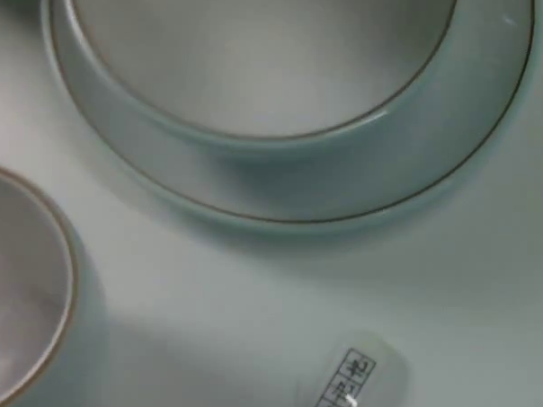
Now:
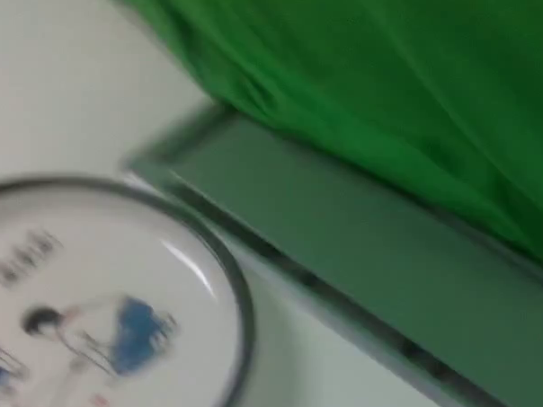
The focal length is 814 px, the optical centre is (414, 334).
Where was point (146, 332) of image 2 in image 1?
out of view
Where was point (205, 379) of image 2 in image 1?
out of view
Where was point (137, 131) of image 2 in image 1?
out of view
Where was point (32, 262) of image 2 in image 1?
out of view
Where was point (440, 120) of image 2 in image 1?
out of view
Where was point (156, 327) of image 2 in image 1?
out of view
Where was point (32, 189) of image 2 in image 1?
out of view
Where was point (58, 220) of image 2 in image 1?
out of view
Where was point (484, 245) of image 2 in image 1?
out of view
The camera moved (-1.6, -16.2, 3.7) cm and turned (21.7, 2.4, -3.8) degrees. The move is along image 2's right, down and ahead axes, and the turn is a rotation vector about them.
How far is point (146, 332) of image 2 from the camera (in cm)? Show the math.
Same point in image 1: out of view, so can't triangulate
Depth ≈ 40.1 cm
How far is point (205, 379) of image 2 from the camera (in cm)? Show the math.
Same point in image 1: out of view, so can't triangulate
Depth ≈ 38.6 cm
